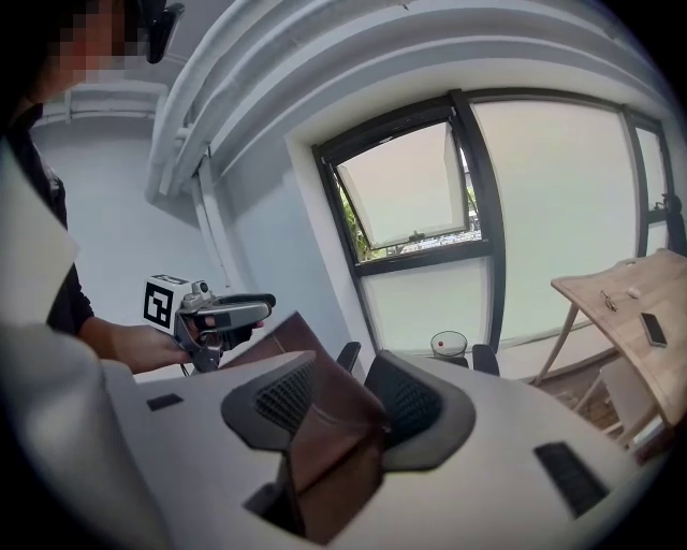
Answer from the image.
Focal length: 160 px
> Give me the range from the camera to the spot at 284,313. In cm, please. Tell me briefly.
Roughly 118.1 centimeters from the viewpoint.
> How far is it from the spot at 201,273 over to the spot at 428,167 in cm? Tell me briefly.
Estimated: 194.7 centimeters.
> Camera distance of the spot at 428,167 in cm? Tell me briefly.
Depth: 88.7 centimeters.
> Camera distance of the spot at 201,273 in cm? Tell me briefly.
Depth: 112.9 centimeters.
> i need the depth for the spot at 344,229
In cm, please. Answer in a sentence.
The depth is 105.9 centimeters.
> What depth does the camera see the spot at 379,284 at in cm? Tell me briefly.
Depth: 119.3 centimeters.
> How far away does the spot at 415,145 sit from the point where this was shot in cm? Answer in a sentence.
It's 82.4 centimeters away.
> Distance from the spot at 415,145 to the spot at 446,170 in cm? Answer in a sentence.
They're about 25.3 centimeters apart.
